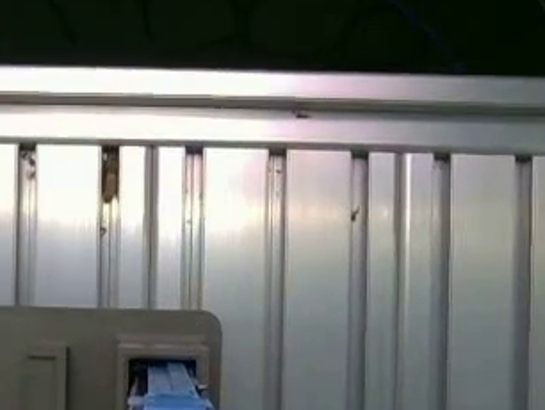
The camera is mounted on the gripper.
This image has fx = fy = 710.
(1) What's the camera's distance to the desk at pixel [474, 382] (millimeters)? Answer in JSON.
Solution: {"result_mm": 354}
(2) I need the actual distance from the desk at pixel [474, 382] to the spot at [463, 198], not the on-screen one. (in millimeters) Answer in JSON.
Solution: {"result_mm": 89}
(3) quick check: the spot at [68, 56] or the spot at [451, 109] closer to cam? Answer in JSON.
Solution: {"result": "spot at [451, 109]"}
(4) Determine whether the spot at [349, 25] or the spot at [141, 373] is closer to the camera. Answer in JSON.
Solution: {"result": "spot at [141, 373]"}
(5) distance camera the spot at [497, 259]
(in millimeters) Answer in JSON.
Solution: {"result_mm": 363}
